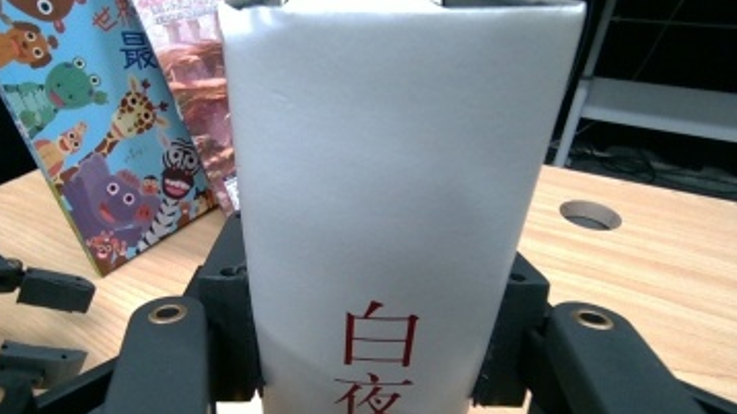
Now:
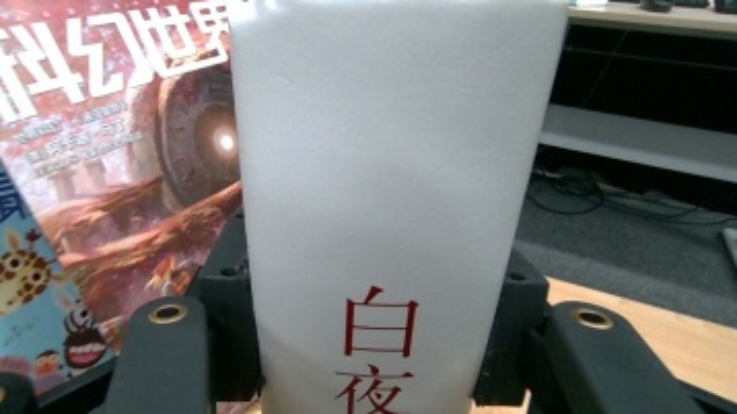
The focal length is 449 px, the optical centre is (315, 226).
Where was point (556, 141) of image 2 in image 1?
[607, 116]
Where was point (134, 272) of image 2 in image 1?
[218, 106]
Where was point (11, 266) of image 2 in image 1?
[131, 103]
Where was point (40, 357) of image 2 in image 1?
[146, 179]
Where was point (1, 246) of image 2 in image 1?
[125, 85]
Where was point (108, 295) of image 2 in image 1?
[199, 118]
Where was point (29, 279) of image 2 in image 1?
[142, 116]
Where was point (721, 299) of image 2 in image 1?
out of view
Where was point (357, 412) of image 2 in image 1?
moved
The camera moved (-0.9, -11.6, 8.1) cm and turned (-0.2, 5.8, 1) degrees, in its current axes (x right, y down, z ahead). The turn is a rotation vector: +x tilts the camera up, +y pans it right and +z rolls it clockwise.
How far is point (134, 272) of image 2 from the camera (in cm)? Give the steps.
Same point in image 1: (218, 106)
Lens distortion: small
With the camera's turn undone = (218, 106) rotated by (0.2, -5.8, -1) degrees = (167, 103)
Shift in y = 103 − 272 = -169 px
Pixels from centre = 103 − 226 = -123 px
Depth = (focal length × move down − pixels from centre × move ahead) / shift = (449 × (-11.6) − (-123) × 8.1) / (-169) = (-5208.4 − (-996.3)) / (-169) = -4212.1 / (-169) = 24.9 cm
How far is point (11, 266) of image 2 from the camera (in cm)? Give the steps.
Same point in image 1: (131, 103)
Lens distortion: small
With the camera's turn undone = (131, 103) rotated by (0.2, -5.8, -1) degrees = (73, 99)
Shift in y = 99 − 266 = -167 px
Pixels from centre = 99 − 226 = -127 px
Depth = (focal length × move down − pixels from centre × move ahead) / shift = (449 × (-11.6) − (-127) × 8.1) / (-167) = (-5208.4 − (-1028.7)) / (-167) = -4179.7 / (-167) = 25.0 cm
